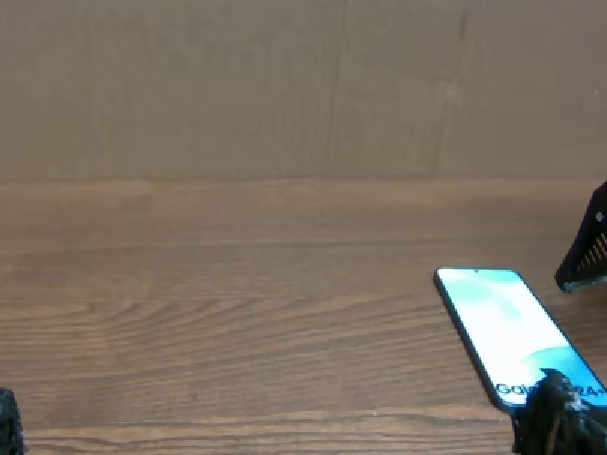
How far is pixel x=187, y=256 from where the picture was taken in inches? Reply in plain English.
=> It's 17.7 inches away.
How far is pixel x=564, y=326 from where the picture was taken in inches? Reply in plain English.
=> It's 15.8 inches away.
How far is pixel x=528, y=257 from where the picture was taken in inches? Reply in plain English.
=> It's 19.5 inches away.
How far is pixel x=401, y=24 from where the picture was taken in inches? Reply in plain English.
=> It's 22.6 inches away.
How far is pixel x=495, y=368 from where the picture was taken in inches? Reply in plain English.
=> It's 13.5 inches away.
